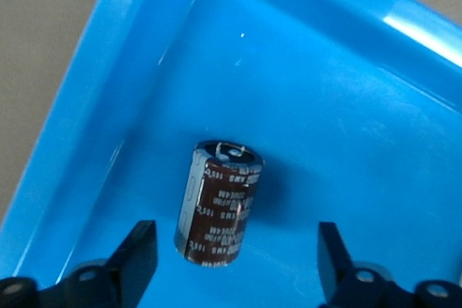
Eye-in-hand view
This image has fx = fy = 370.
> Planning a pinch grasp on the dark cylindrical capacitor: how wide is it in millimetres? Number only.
27
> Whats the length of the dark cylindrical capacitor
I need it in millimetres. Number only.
52
